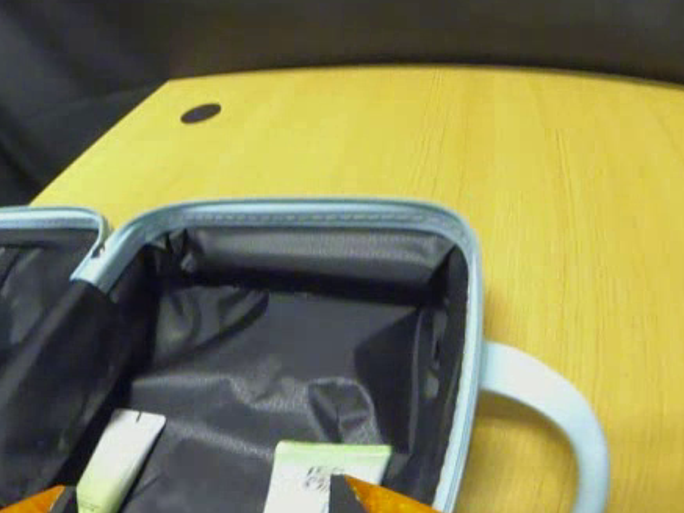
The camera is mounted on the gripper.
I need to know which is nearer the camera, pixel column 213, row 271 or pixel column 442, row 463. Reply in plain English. Of pixel column 213, row 271 and pixel column 442, row 463, the one in front from the camera's view is pixel column 442, row 463.
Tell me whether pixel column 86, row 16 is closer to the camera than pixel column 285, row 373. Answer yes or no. no
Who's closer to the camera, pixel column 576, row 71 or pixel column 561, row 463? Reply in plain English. Comparing pixel column 576, row 71 with pixel column 561, row 463, the nearer to the camera is pixel column 561, row 463.
